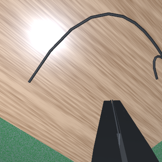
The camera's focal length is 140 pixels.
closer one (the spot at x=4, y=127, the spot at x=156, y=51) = spot at x=156, y=51
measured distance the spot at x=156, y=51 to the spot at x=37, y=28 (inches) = 6.3
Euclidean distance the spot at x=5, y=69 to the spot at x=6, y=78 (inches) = 0.6
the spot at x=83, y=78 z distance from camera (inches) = 8.1
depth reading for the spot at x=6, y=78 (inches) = 8.6
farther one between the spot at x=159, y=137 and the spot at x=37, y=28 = spot at x=159, y=137
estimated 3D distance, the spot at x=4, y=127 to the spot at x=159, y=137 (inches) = 56.4
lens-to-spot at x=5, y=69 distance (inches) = 8.4
